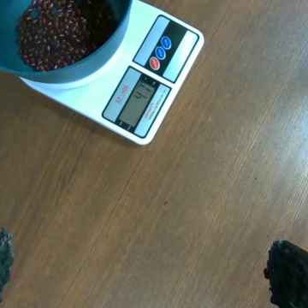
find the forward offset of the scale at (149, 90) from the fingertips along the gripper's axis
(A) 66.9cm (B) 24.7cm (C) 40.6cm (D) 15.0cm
B
